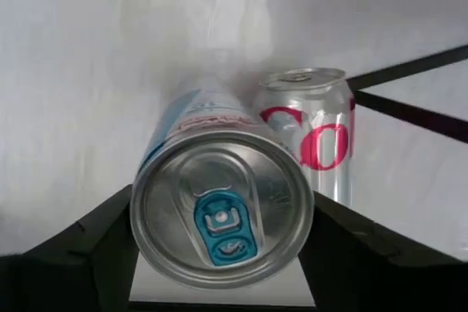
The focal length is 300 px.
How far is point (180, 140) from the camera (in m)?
0.079
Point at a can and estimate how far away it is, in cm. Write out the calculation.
Location: (222, 201)
Edges: (146, 151), (304, 242)
Size in the image = sqrt((304 - 146)^2 + (242 - 151)^2) = 182 px
Real size: about 5.1 cm
Distance from the camera = focal length * real size / size in the image = 300 * 5.1 / 182 = 8.4 cm
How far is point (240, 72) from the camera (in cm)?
22.8
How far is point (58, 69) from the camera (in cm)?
21.7
